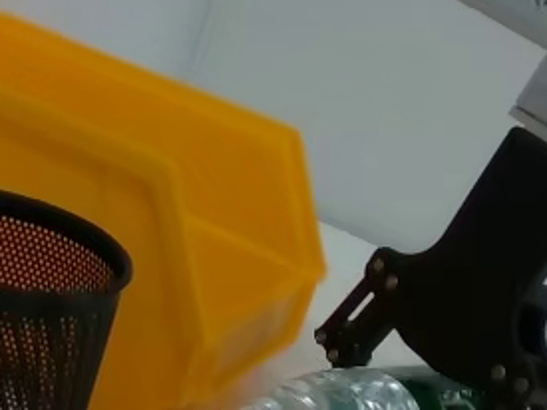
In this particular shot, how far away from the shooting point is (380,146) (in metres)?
0.88

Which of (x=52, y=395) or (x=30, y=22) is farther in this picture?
(x=30, y=22)

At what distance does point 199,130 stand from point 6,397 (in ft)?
0.81

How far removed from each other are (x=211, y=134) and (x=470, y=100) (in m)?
0.32

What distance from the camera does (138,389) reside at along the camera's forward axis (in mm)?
485

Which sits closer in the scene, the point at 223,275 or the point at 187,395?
the point at 187,395

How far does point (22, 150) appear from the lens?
1.580ft

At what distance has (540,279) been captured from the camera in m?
0.48

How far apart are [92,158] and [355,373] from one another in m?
0.13

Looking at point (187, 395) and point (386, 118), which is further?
point (386, 118)

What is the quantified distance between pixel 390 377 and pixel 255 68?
0.46m

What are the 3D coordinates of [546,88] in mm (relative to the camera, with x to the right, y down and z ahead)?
(104, -45, 472)

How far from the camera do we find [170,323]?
0.47m

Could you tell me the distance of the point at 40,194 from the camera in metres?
0.48

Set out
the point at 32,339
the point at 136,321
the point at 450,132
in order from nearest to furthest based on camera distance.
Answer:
the point at 32,339, the point at 136,321, the point at 450,132

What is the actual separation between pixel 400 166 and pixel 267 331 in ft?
1.17

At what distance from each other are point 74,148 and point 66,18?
0.832ft

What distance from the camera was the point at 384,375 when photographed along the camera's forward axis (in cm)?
48.0

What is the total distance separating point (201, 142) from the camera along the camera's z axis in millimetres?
589

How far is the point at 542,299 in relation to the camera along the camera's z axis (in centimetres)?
48.5

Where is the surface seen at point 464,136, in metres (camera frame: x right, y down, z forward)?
(0.133, -0.049, 0.864)

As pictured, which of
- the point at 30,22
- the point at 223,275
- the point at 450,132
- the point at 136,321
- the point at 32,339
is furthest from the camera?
the point at 450,132

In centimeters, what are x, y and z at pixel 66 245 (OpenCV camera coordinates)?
(-7.1, 1.4, 41.3)
